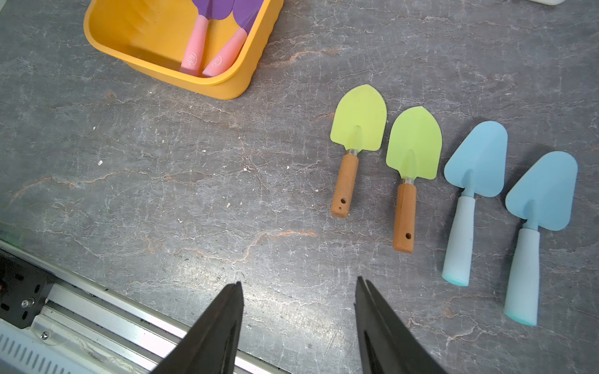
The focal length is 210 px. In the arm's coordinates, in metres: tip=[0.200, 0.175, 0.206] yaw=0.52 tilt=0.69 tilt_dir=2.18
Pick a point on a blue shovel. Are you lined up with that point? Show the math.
Blue shovel: pixel (475, 168)
Where the gripper would land if it went straight down: (306, 255)
Gap right in the picture ≈ 0.226 m
Gap up in the picture ≈ 0.108 m
Picture right, in the arm's axes = (cos(yaw), sin(yaw)) = (cos(0.52), sin(0.52)) = (0.868, 0.497)
Picture up, in the arm's axes = (-sin(yaw), cos(yaw)) = (-0.497, 0.868)
Move = gap right × picture right + gap up × picture up = 0.226 × (0.868, 0.497) + 0.108 × (-0.497, 0.868) = (0.142, 0.206) m
New position = tip + move = (0.200, 0.175) + (0.142, 0.206) = (0.342, 0.381) m
Length of the move = √(0.142² + 0.206²) = 0.250 m
Lined up (within 0.02 m)? 0.250 ≥ 0.02, so no
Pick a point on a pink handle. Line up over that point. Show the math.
Pink handle: pixel (192, 59)
Where the gripper would land if it went straight down: (306, 255)
Gap right in the picture ≈ -0.170 m
Gap up in the picture ≈ 0.265 m
Picture right, in the arm's axes = (cos(yaw), sin(yaw)) = (cos(0.52), sin(0.52)) = (0.868, 0.497)
Picture up, in the arm's axes = (-sin(yaw), cos(yaw)) = (-0.497, 0.868)
Move = gap right × picture right + gap up × picture up = -0.170 × (0.868, 0.497) + 0.265 × (-0.497, 0.868) = (-0.279, 0.146) m
New position = tip + move = (0.200, 0.175) + (-0.279, 0.146) = (-0.079, 0.321) m
Length of the move = √((-0.279)² + 0.146²) = 0.315 m
Lined up already (within 0.02 m)? 0.315 ≥ 0.02, so no
